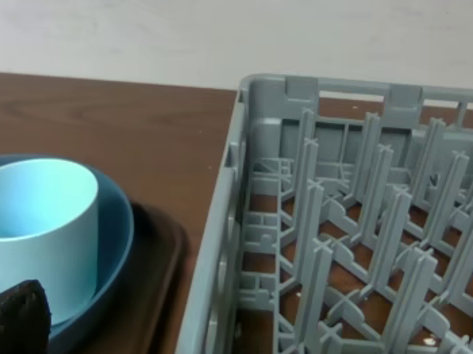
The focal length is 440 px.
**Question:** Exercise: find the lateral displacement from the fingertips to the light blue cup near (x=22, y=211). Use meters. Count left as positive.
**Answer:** 0.147

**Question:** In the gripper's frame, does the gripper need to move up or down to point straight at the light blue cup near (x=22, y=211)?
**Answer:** down

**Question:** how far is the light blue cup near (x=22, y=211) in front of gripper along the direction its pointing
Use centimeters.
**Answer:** 16.6

